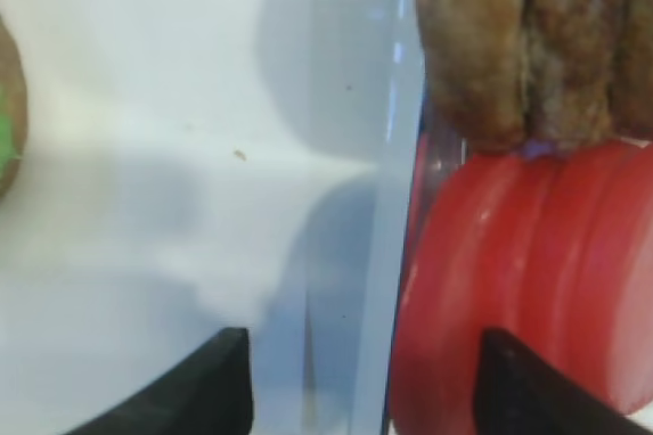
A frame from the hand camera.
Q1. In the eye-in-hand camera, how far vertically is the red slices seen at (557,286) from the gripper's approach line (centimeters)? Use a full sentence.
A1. The gripper-frame vertical offset from the gripper line to the red slices seen at (557,286) comes out to 1.7 cm up.

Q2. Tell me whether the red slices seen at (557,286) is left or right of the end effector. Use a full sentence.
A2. In this image, the red slices seen at (557,286) sit on the gripper's right.

